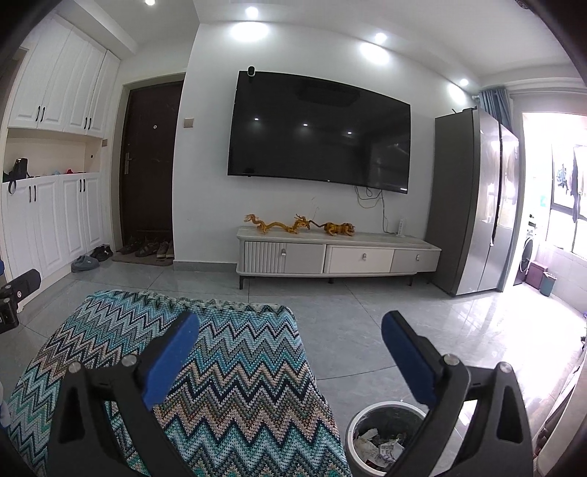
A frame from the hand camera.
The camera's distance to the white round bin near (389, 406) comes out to 0.46 meters.
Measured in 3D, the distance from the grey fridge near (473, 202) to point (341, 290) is 1.37 meters.
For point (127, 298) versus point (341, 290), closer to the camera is point (127, 298).
